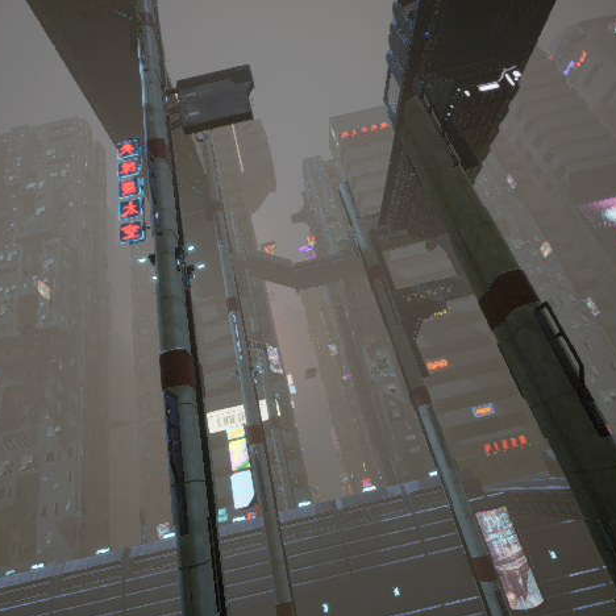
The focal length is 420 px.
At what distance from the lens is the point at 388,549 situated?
117 ft

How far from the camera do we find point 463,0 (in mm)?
15062

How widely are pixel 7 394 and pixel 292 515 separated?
45183 mm

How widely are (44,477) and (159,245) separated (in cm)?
5196

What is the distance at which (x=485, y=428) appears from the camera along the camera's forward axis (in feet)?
159

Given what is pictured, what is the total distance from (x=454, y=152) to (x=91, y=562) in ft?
136

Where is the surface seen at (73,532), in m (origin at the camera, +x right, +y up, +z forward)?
(-27.45, -25.79, 49.36)

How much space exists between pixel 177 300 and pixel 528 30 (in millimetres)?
17689

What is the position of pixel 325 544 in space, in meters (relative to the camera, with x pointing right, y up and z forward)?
(1.20, -18.65, 35.71)

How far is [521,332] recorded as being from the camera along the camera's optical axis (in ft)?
42.0

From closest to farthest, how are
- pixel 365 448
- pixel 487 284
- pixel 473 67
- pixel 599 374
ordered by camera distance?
pixel 487 284
pixel 473 67
pixel 599 374
pixel 365 448

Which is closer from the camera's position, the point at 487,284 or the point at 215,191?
the point at 487,284

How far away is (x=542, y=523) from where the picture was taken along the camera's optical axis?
35965 mm

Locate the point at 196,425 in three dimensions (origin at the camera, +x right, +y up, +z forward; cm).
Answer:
(-326, -334, 1228)

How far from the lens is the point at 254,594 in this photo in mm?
34635

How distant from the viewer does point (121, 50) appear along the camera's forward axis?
24.4 metres

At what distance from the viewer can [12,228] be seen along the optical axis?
66.1 metres

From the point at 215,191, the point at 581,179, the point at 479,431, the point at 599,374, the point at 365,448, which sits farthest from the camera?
the point at 365,448

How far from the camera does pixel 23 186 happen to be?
6807 centimetres

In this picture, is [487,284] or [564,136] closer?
[487,284]

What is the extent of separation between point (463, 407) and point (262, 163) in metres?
49.1

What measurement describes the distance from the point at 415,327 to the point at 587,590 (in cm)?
2330

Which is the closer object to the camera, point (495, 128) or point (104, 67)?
point (495, 128)
